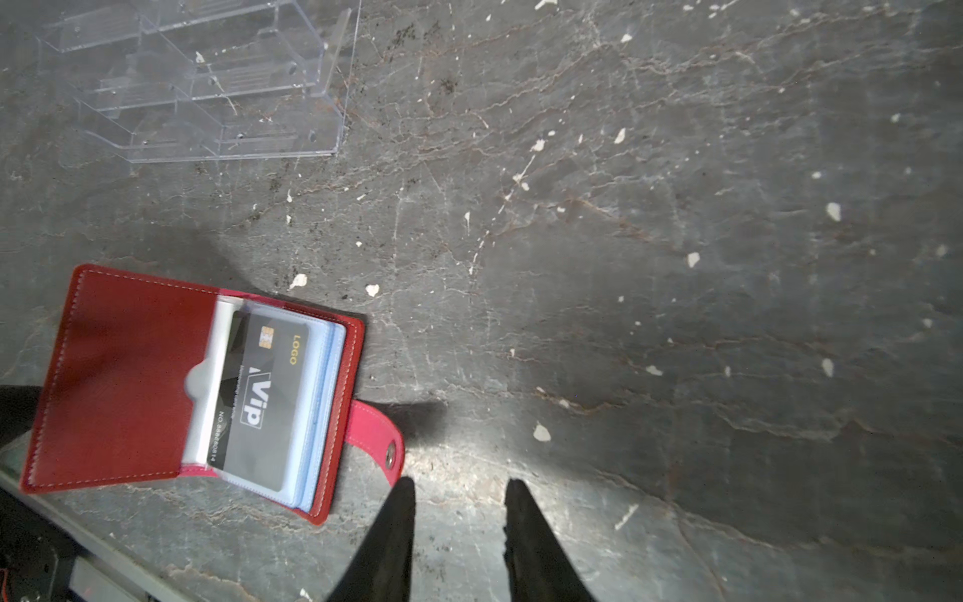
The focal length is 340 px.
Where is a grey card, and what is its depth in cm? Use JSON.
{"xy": [262, 366], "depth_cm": 19.3}
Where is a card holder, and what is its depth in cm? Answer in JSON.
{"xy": [115, 408], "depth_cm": 17.3}
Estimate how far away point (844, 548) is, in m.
0.123
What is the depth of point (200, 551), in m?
0.211
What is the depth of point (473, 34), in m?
0.184
